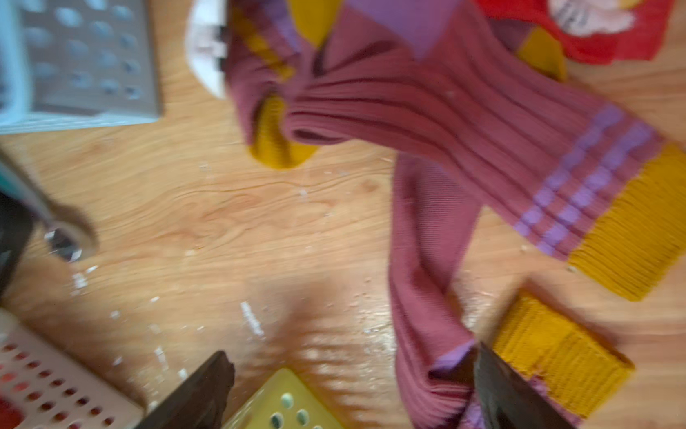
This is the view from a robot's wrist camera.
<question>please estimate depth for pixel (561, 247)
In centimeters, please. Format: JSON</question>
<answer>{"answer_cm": 15.0}</answer>
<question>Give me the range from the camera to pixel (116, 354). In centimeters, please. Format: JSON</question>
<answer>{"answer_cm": 26.6}</answer>
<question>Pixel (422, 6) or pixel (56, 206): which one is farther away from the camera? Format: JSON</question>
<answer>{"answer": "pixel (56, 206)"}</answer>
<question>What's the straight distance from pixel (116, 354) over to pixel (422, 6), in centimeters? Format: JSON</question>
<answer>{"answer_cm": 35.1}</answer>
